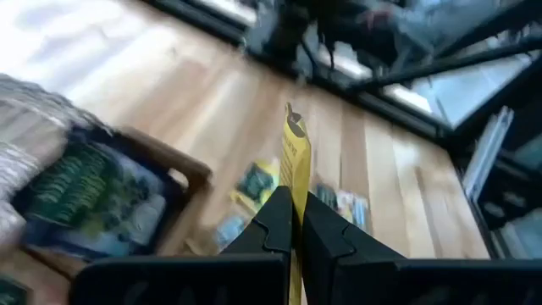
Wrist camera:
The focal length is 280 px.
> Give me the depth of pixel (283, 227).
7.2 cm
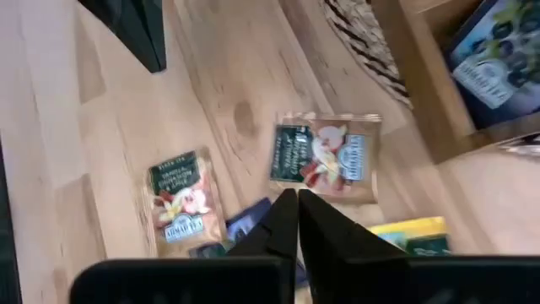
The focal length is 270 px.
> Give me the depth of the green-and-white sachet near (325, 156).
20.0 cm
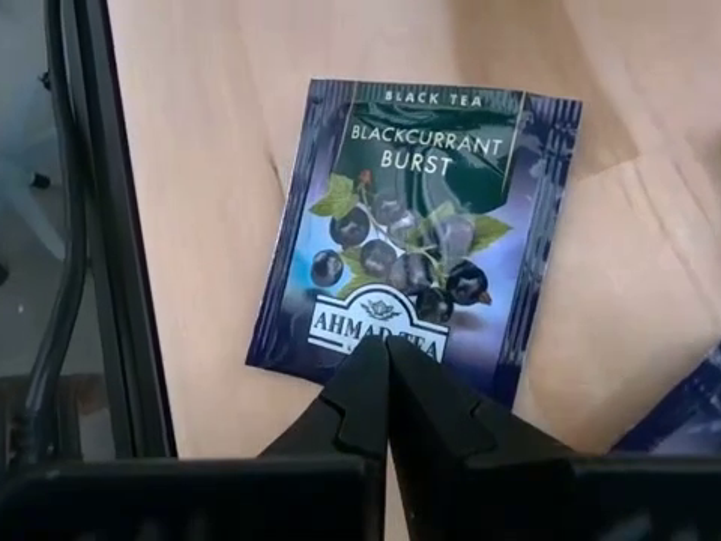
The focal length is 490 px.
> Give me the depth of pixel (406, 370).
8.6 cm
